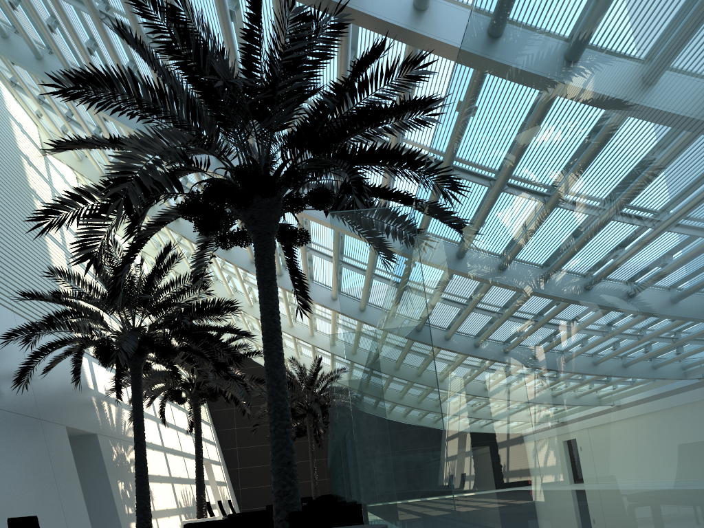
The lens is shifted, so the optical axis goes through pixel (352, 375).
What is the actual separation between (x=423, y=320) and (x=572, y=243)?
6.40 ft

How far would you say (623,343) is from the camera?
1323 mm

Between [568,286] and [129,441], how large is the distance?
61.8 feet

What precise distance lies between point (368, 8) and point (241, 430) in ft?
103

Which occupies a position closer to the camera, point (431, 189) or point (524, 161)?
point (524, 161)

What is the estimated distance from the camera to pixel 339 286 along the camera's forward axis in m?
3.49

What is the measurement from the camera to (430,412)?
11.1ft

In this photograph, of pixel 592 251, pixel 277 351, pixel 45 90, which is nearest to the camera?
pixel 592 251

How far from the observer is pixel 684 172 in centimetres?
106

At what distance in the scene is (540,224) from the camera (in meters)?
1.72

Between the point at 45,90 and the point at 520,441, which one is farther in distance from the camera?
the point at 45,90

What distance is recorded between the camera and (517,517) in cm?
220

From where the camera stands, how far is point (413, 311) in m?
3.48

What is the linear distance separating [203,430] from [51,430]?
64.5 feet

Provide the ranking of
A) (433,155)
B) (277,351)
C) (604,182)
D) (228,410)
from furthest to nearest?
1. (228,410)
2. (277,351)
3. (433,155)
4. (604,182)

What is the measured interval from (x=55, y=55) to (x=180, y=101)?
10133 millimetres

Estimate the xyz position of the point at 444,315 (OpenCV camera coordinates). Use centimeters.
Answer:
(47, -30, 306)

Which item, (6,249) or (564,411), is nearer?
(564,411)

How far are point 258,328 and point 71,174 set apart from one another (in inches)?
406

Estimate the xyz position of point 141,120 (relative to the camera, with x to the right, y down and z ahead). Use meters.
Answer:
(-4.69, -5.69, 13.39)

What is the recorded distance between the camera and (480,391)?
252 cm

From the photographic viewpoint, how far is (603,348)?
142 cm

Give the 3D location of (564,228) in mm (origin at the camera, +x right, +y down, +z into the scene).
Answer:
(554, -383, 1562)
